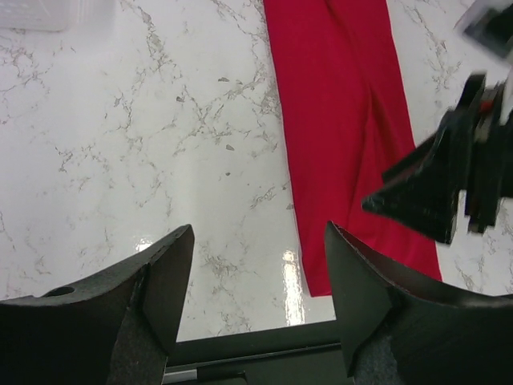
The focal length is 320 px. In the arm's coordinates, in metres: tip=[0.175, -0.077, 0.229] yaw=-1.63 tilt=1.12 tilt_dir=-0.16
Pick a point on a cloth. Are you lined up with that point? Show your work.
Cloth: at (346, 120)
Where the gripper would land if it went straight down: (219, 252)
Offset right in the image: about 0.163 m
Offset up in the image: about 0.174 m
Image right, in the arm's axes = (cos(yaw), sin(yaw)) = (cos(-1.63), sin(-1.63)) = (-0.059, -0.998)
Image up, in the arm's axes = (-sin(yaw), cos(yaw)) = (0.998, -0.059)
Move = offset right * image right + offset up * image up = 0.163 * (-0.059, -0.998) + 0.174 * (0.998, -0.059) = (0.164, -0.173) m
New position = tip + move = (0.175, -0.077) + (0.164, -0.173) = (0.339, -0.250) m
Length of the move = sqrt(0.164^2 + (-0.173)^2) = 0.238 m
Lined up (within 0.02 m)? 0.238 >= 0.02, so no
